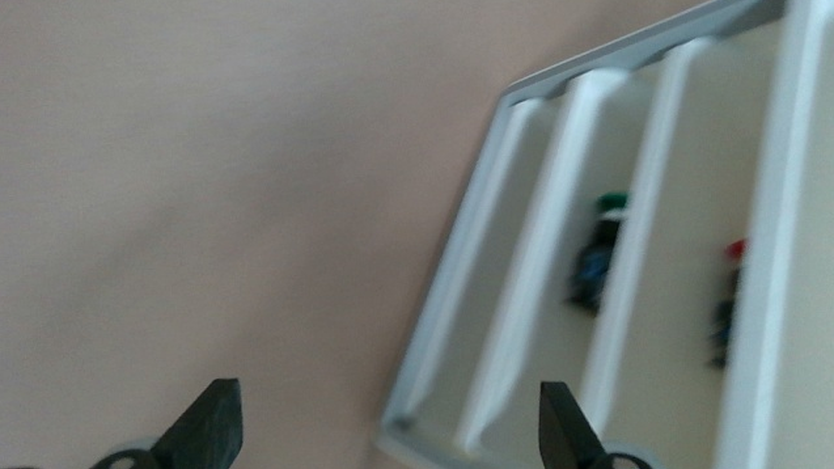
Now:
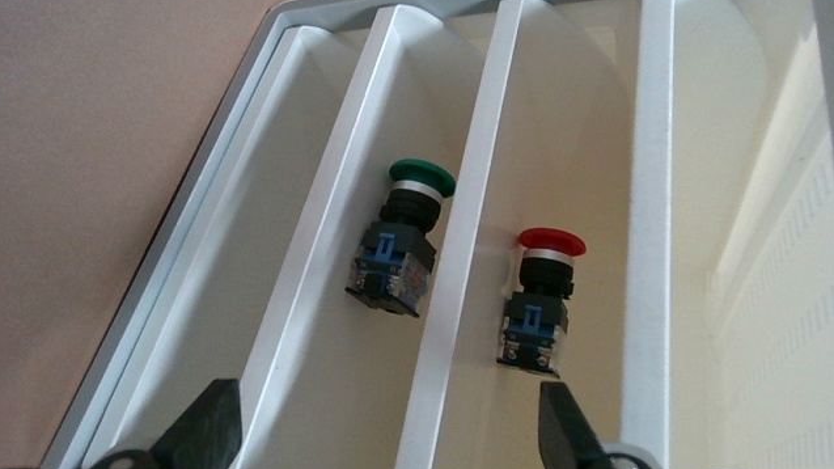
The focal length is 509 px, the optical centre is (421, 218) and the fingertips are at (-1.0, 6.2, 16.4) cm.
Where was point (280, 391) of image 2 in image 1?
[510, 373]
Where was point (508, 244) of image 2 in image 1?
[715, 256]
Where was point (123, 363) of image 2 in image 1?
[418, 347]
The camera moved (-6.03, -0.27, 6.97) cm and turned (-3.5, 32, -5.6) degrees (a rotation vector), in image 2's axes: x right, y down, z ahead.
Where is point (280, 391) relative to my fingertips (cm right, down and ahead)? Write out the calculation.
Match in image 1: (510, 373)
Lens distortion: small
Corrected for the turn = (510, 373) rotated by (3.5, -32, 5.6) degrees = (200, 342)
Disparity in x = 200 − 280 = -80 px
Pixels from centre = 200 − 421 = -221 px
Depth = (focal length × move right − pixels from centre × move ahead) ÷ disparity = (509 × (-6.03) − (-221) × 6.97) ÷ (-80) = (-3069.27 − (-1540.37)) ÷ (-80) = -1528.9 ÷ (-80) = 19.1 cm
Right of the camera = (x − centre x) × depth ÷ focal length = (280 − 421) × 19.1 ÷ 509 = -5.3 cm
Down from the camera = (y − centre y) × depth ÷ focal length = (391 − 218) × 19.1 ÷ 509 = 6.5 cm
From the fingertips = (right, down, depth) − fingertips = (-5.3, 6.5, 19.1) − (-1.0, 6.2, 16.4) = (-4.3, 0.3, 2.7) cm
Would the fingertips close on that exact spot? no
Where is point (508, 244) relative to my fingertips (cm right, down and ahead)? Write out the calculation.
Match in image 1: (715, 256)
Lens distortion: small
Corrected for the turn = (715, 256) rotated by (3.5, -32, 5.6) degrees = (400, 233)
Disparity in x = 400 − 508 = -108 px
Pixels from centre = 400 − 421 = -21 px
Depth = (focal length × move right − pixels from centre × move ahead) ÷ disparity = (509 × (-6.03) − (-21) × 6.97) ÷ (-108) = (-3069.27 − (-146.37)) ÷ (-108) = -2922.9 ÷ (-108) = 27.1 cm
Right of the camera = (x − centre x) × depth ÷ focal length = (508 − 421) × 27.1 ÷ 509 = 4.6 cm
Down from the camera = (y − centre y) × depth ÷ focal length = (244 − 218) × 27.1 ÷ 509 = 1.4 cm
From the fingertips = (right, down, depth) − fingertips = (4.6, 1.4, 27.1) − (-1.0, 6.2, 16.4) = (5.6, -4.8, 10.7) cm
Would the fingertips close on that exact spot? no
